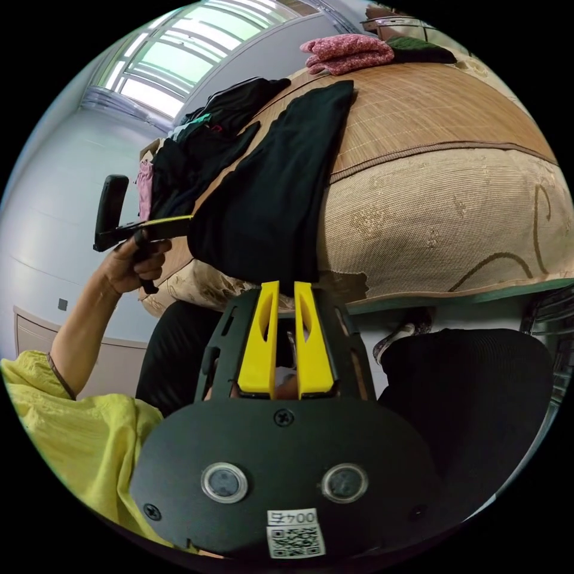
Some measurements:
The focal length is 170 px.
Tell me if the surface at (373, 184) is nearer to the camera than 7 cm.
Nope
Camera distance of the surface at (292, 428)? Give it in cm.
Approx. 4.2 cm
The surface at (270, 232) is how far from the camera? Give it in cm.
Approx. 19.7 cm
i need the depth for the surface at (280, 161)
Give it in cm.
Approx. 22.0 cm
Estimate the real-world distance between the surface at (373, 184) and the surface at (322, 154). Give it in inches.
Approx. 3.2 in
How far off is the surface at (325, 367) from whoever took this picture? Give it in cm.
Approx. 6.6 cm
